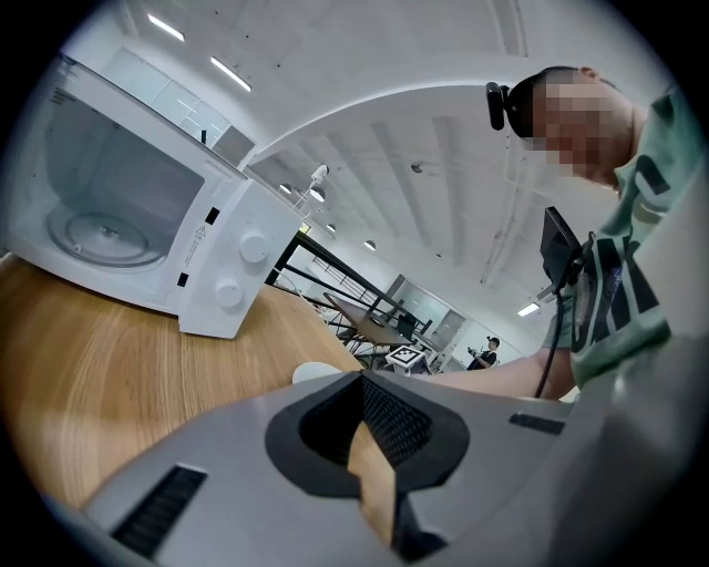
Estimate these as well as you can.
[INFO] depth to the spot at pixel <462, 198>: 2.853 metres
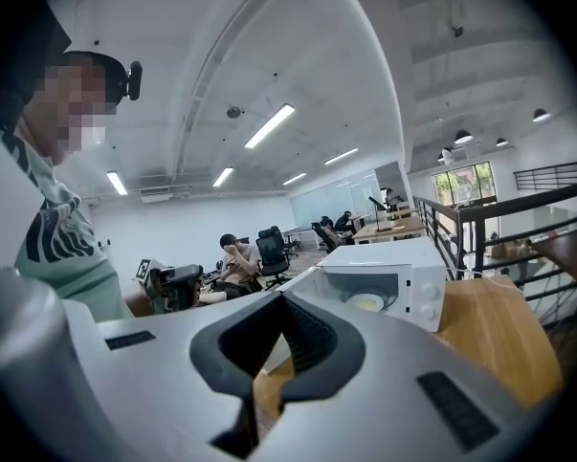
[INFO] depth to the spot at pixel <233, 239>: 1.623 metres
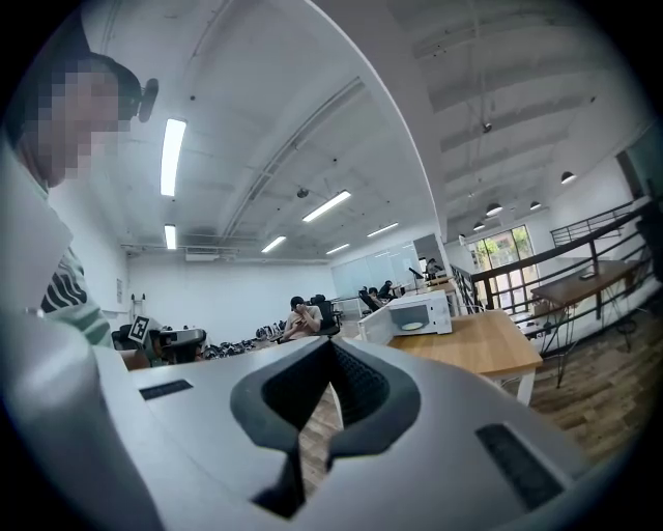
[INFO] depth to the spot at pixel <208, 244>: 3.879 metres
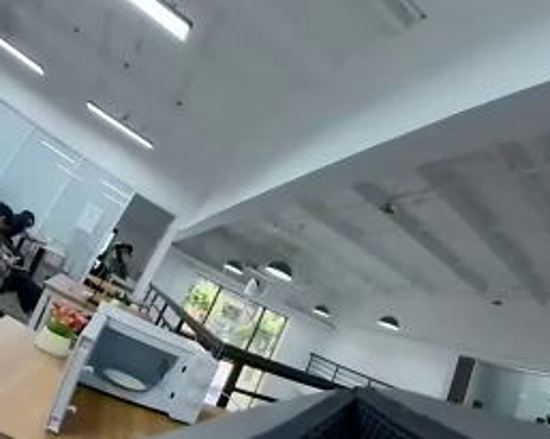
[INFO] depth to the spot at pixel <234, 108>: 4.568 metres
